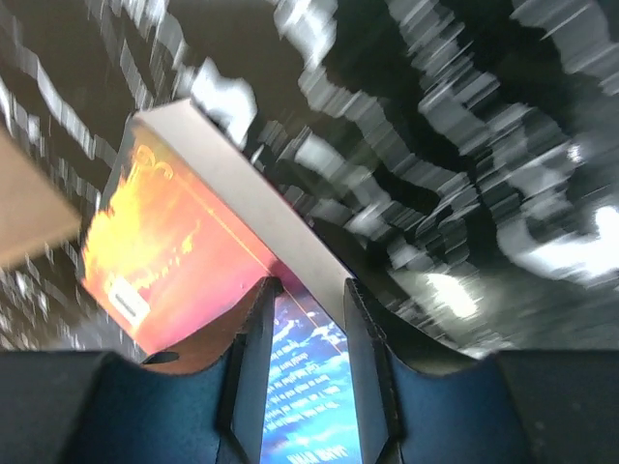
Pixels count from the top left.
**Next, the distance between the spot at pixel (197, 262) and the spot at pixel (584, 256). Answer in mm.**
Somewhere around 142 millimetres.

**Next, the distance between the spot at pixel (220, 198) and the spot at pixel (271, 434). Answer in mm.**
Somewhere around 129 millimetres.

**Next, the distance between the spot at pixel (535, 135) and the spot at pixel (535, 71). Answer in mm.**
Somewhere around 18 millimetres.

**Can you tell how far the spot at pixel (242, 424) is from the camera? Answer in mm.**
The depth is 79 millimetres.

